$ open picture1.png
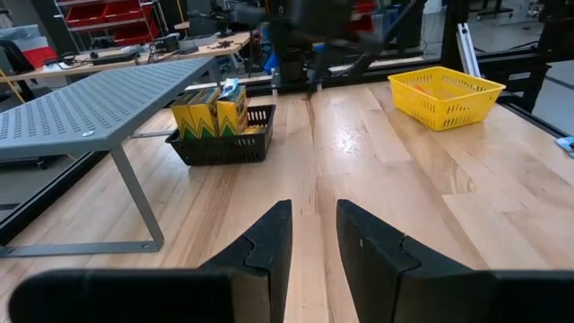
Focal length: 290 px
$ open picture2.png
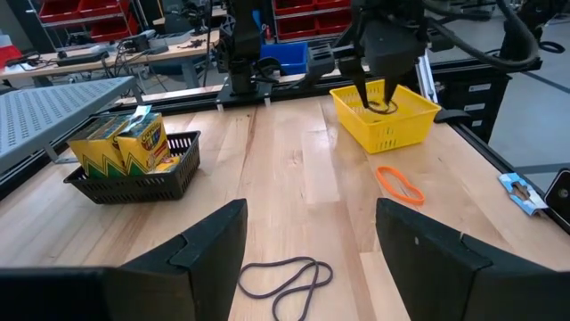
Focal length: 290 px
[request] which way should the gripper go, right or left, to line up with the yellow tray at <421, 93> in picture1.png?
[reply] right
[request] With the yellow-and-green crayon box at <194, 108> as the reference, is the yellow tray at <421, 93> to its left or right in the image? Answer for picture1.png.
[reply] right
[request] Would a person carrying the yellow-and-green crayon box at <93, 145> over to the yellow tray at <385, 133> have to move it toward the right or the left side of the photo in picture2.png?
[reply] right
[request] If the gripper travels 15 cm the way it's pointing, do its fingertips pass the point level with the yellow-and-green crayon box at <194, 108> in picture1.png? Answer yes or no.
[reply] no
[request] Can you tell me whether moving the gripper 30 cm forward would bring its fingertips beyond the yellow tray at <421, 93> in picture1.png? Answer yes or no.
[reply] no
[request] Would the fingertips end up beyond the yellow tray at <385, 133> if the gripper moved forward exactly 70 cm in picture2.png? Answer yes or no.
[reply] yes
